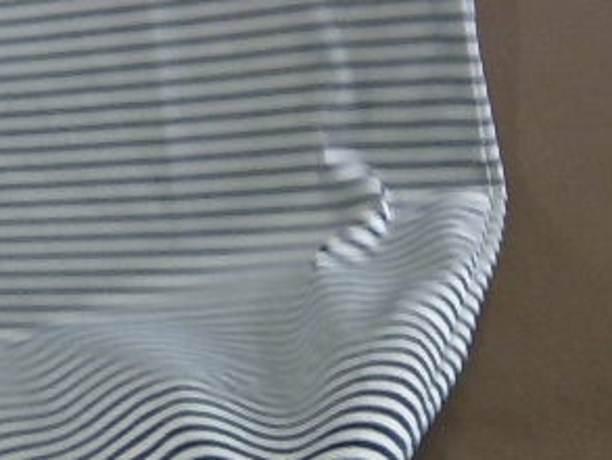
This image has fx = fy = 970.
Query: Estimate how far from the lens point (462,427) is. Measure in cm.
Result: 32.2 centimeters.
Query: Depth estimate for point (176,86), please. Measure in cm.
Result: 31.2 centimeters.
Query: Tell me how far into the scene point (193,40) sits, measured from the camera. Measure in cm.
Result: 30.9 centimeters.
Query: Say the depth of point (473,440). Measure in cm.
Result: 32.1 centimeters.
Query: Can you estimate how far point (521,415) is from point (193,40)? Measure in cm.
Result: 15.9 centimeters.
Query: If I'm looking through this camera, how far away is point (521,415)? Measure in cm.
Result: 31.7 centimeters.
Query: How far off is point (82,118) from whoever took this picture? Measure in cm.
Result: 32.0 centimeters.
